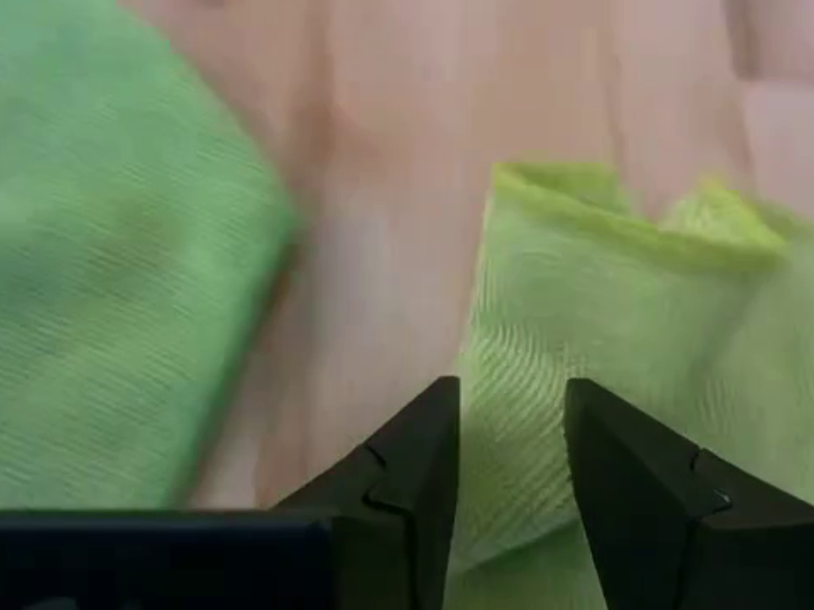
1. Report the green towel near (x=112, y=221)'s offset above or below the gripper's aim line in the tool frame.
That's 33 millimeters up, gripper frame.
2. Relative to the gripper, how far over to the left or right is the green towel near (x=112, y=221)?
88 millimeters left to line up with the green towel near (x=112, y=221).
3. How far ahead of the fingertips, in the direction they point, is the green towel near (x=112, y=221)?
21 millimeters along the approach axis.
